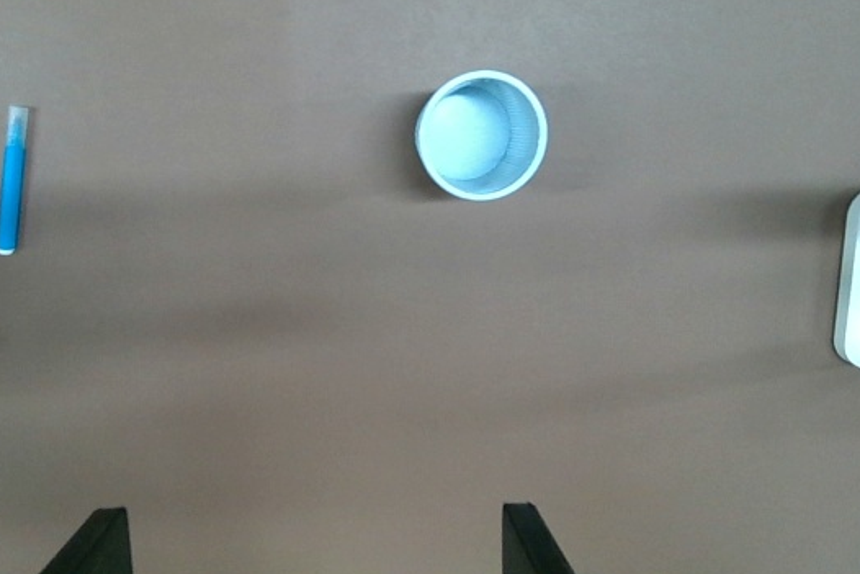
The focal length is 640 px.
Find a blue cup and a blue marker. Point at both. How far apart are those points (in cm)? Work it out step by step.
Blue cup: at (483, 123), depth ≈ 52.8 cm
Blue marker: at (12, 193), depth ≈ 55.2 cm
Difference in the image plane ≈ 41.2 cm
Depth difference = 55.2 − 52.8 = 2.4 cm
Straight-line distance = √(difference in the image plane² + depth difference²) = √(41.2² + 2.4²) = 41.3 cm
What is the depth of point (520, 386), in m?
0.600
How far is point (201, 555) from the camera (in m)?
0.662
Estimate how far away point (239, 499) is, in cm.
64.2
